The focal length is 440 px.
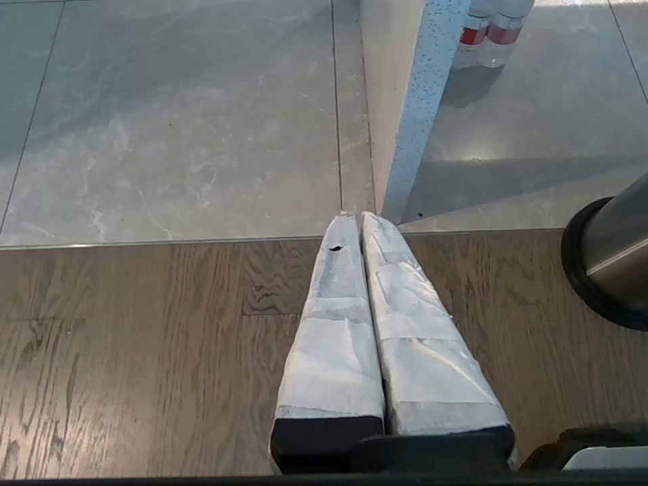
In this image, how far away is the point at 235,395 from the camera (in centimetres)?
66.2

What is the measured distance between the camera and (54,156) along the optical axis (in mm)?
841

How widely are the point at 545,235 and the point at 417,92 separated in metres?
0.440

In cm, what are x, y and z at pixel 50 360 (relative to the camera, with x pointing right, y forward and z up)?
(-43.6, 68.6, -18.8)

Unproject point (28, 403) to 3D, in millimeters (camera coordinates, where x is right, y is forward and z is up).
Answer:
(-456, 661, -247)

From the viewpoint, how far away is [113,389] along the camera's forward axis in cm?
66.7

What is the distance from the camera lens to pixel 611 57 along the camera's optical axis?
921 mm

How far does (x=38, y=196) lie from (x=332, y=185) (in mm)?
545

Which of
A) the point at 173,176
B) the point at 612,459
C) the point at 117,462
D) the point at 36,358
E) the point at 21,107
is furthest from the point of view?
the point at 21,107

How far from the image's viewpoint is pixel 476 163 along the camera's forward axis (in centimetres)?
82.6

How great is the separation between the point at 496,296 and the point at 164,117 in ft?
2.337

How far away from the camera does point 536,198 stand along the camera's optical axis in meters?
0.794

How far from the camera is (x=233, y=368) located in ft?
2.229

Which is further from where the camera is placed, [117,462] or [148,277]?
[148,277]

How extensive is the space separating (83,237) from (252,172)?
32.1 centimetres

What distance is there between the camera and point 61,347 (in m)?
0.693

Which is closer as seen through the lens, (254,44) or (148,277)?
(148,277)
